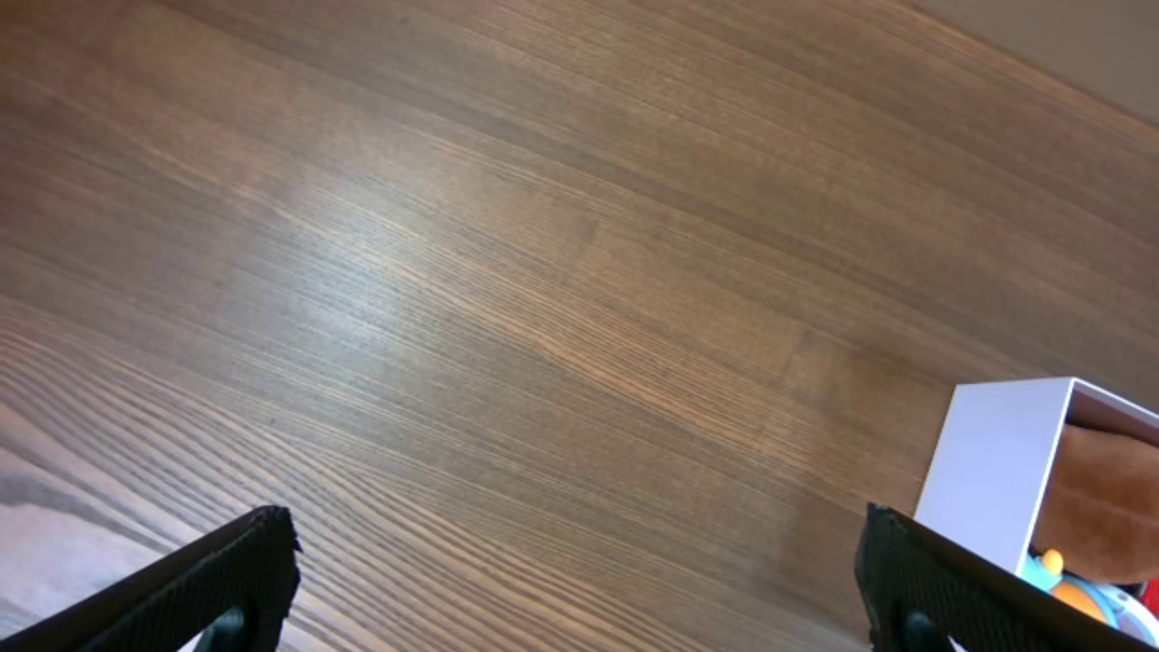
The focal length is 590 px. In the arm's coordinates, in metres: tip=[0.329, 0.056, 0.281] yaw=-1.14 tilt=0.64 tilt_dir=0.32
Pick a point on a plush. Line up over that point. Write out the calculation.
Plush: at (1096, 526)
Spot straight below the gripper: (539, 457)
Error right in the image: about 0.321 m
Error up in the image: about -0.034 m
Image right, in the arm's axes = (cos(yaw), sin(yaw)) = (cos(-1.14), sin(-1.14)) = (0.418, -0.909)
Image up, in the arm's axes = (-sin(yaw), cos(yaw)) = (0.909, 0.418)
Move = error right * image right + error up * image up = 0.321 * (0.418, -0.909) + (-0.034) * (0.909, 0.418) = (0.103, -0.306) m
New position = tip + move = (0.329, 0.056) + (0.103, -0.306) = (0.432, -0.250) m
Distance to move = sqrt(0.103^2 + (-0.306)^2) = 0.323 m
Already lined up (within 0.02 m)? 0.323 >= 0.02, so no
